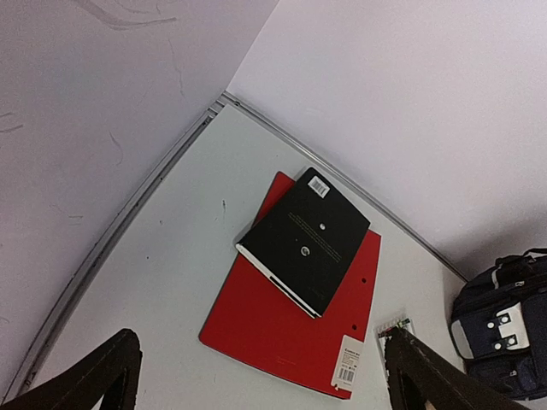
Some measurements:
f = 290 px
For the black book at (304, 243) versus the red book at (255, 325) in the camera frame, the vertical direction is up.
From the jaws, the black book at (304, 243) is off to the right as seen in the photo.
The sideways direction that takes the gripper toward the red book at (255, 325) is left.
